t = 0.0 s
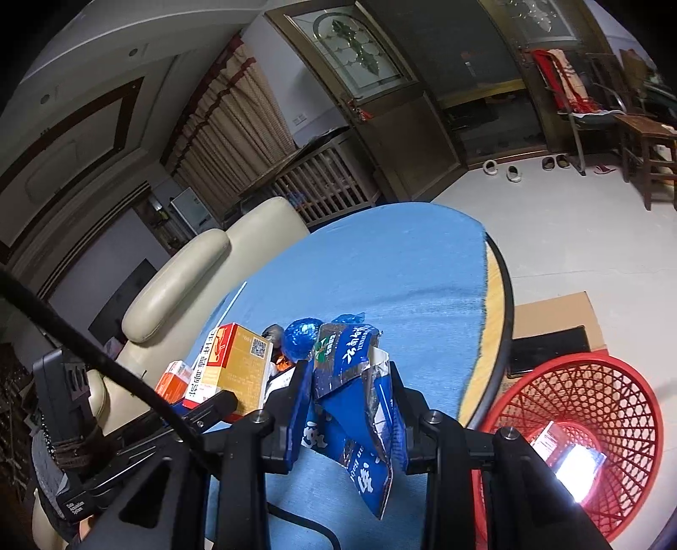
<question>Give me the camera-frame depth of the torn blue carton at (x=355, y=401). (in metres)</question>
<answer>0.101 m</answer>
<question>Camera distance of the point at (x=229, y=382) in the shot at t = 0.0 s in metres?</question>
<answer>0.185 m</answer>
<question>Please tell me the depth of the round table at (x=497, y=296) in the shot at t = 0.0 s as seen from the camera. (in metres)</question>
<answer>0.284 m</answer>
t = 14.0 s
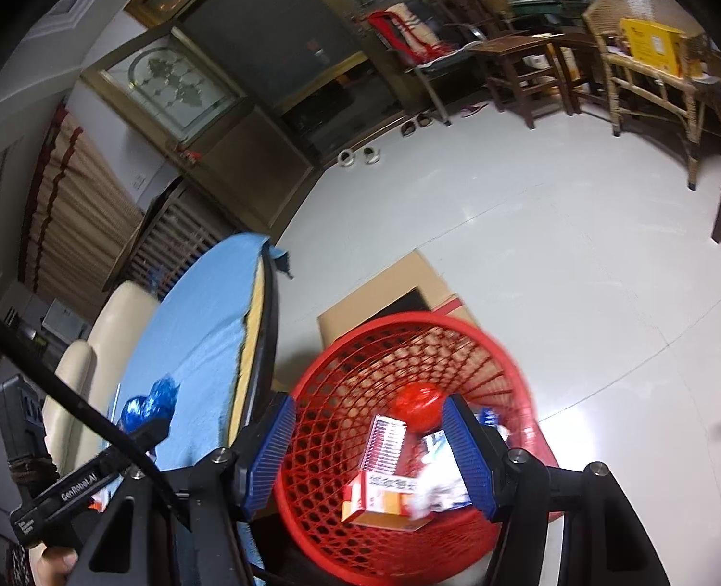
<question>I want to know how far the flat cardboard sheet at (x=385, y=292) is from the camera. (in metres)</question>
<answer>0.496 m</answer>
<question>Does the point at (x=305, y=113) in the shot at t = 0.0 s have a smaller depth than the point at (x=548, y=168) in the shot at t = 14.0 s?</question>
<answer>no</answer>
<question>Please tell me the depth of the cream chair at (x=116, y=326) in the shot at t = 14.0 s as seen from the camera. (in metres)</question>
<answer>0.839 m</answer>
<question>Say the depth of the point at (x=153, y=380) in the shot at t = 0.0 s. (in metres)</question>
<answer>0.672 m</answer>
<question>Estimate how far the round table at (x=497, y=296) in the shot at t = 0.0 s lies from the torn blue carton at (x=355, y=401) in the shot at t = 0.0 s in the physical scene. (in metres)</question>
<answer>0.266 m</answer>
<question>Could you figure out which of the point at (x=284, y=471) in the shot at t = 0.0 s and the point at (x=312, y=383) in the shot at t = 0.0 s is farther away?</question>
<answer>the point at (x=312, y=383) in the shot at t = 0.0 s</answer>
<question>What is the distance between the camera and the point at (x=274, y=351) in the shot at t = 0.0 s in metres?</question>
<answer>0.407 m</answer>
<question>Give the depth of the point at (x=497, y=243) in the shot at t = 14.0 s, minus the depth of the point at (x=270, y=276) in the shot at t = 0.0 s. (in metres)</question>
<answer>0.194 m</answer>
